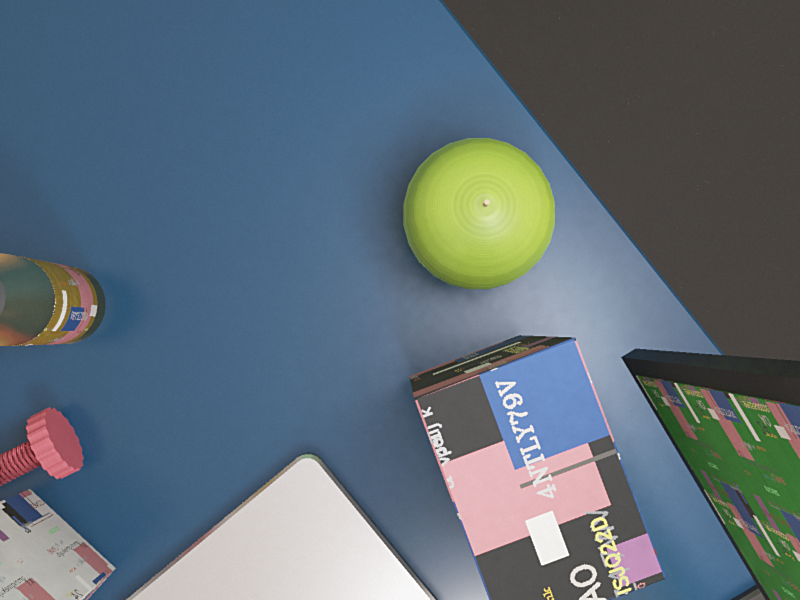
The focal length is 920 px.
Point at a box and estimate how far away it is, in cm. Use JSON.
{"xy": [536, 473], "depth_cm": 36.2}
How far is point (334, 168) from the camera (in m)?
0.537
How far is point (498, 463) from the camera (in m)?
0.362
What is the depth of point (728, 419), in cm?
31.8
